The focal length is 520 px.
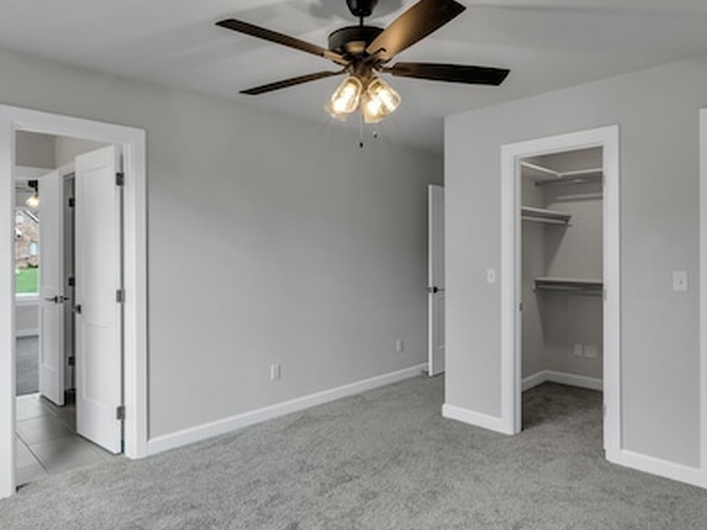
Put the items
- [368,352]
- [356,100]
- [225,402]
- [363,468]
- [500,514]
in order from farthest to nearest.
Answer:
[368,352] > [225,402] > [363,468] > [500,514] > [356,100]

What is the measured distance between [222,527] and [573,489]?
1.93 metres

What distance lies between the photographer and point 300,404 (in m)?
4.45

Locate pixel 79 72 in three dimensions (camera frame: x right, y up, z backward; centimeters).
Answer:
(-167, 118, -317)

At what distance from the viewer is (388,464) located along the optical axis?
335 cm

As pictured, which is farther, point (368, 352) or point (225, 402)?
point (368, 352)

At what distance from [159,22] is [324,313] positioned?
2765 millimetres

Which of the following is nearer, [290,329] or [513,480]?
[513,480]

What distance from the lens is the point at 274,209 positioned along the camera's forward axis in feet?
13.9

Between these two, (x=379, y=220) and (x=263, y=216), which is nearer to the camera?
(x=263, y=216)

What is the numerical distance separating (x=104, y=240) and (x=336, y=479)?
2246 mm

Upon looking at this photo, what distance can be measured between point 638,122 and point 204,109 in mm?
2911

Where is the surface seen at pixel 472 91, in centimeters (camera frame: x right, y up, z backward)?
(82, 120, -361)

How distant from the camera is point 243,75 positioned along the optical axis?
332 centimetres

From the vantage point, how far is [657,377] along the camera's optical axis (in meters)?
3.20

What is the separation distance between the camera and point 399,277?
214 inches

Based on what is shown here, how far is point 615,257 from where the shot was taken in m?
3.34

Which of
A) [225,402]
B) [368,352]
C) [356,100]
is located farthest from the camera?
[368,352]

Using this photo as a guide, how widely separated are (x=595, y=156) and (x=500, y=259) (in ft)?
6.05

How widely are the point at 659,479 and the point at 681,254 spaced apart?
133 cm

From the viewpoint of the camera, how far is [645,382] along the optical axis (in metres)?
3.25

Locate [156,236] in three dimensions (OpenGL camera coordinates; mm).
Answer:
(-1340, 197, -3561)

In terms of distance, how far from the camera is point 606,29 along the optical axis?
2612mm
